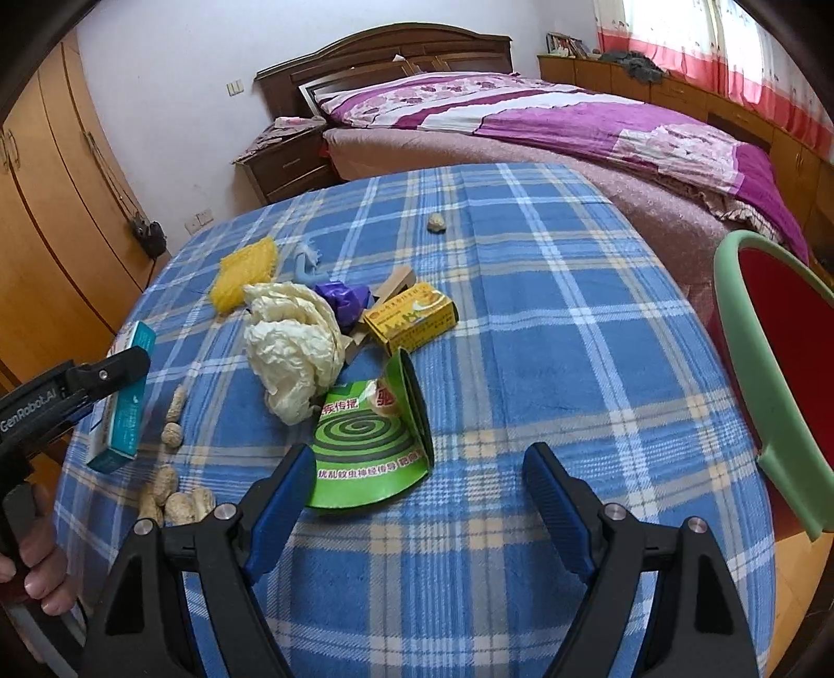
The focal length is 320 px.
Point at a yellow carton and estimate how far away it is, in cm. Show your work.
Location: (412, 316)
Opposite edges: (374, 339), (449, 298)
Size in the image = √((449 − 374)² + (339 − 298)²) = 85 px
Physical size ≈ 4.4 cm
Distance = focal length × physical size / size in the image = 320 × 4.4 / 85 = 16.6 cm
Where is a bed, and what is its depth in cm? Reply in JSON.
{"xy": [548, 115], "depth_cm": 61.8}
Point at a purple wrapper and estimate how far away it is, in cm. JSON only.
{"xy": [344, 300], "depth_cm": 16.3}
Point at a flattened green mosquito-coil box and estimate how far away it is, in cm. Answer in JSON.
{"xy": [365, 444], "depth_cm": 13.0}
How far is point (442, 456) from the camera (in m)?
0.130
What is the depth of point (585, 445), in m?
0.119
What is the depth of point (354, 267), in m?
0.228
